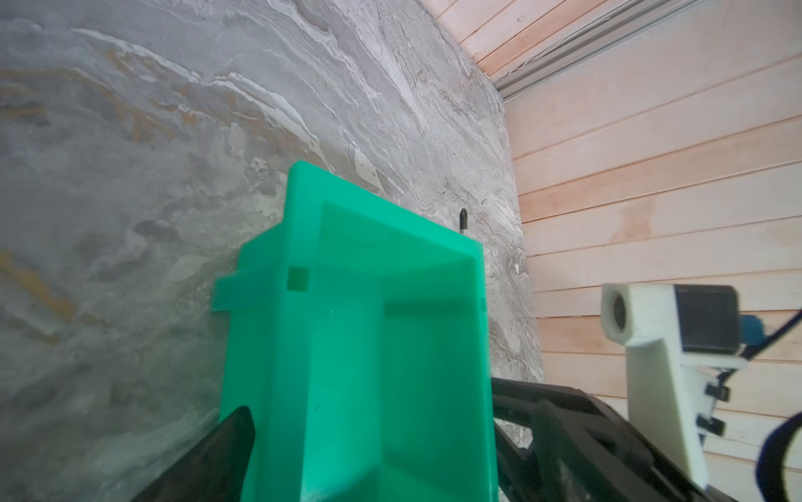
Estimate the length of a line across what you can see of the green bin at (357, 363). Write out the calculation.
True size ≈ 12.8 cm
Opposite edges: (228, 342), (487, 326)
Size in the image = sqrt((487 - 228)^2 + (342 - 326)^2) = 259 px
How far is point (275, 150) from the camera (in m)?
0.16
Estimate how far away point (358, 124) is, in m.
0.22
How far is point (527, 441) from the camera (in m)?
0.29
